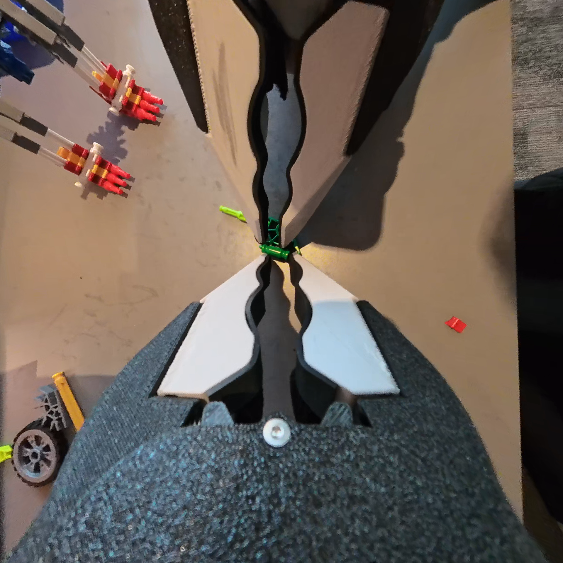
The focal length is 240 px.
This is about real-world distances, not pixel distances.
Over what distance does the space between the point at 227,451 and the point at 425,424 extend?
46 millimetres

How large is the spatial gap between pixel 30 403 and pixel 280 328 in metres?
0.209

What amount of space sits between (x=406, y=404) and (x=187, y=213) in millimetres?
169

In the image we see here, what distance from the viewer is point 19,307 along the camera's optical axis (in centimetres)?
19.0

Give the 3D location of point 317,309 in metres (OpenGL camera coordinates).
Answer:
(0.014, -0.011, -0.091)

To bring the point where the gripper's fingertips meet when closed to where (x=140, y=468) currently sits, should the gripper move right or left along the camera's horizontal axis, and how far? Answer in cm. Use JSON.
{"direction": "left", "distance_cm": 2.8}

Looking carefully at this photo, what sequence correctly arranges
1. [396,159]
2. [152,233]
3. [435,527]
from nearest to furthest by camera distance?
[435,527] → [396,159] → [152,233]

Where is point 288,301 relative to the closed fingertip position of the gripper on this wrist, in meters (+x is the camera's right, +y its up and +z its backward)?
(0.005, -0.029, -0.006)

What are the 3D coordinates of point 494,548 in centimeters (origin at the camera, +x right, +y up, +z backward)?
(3.4, -4.2, -3.7)

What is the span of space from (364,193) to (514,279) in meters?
0.100

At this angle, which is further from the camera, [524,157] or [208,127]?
[524,157]

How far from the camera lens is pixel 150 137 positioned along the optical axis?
177mm

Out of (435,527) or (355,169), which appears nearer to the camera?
(435,527)

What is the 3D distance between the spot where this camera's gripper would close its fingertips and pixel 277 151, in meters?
0.074

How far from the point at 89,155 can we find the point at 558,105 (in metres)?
1.284

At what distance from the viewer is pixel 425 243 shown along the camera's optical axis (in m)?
0.146

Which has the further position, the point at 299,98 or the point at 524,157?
the point at 524,157

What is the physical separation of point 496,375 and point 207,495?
0.168 m

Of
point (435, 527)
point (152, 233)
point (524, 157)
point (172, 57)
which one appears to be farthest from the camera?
point (524, 157)

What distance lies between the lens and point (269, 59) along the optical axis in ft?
0.292

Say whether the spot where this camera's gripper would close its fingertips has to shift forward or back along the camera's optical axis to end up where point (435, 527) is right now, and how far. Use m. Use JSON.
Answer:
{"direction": "back", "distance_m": 0.113}

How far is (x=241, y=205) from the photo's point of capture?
0.423 feet

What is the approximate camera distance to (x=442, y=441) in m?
0.053

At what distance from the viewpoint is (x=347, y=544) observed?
38 mm

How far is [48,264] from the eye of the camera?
7.37 inches

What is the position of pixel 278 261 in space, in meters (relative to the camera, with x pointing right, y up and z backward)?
(-0.002, 0.014, -0.159)

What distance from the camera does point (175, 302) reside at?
170mm
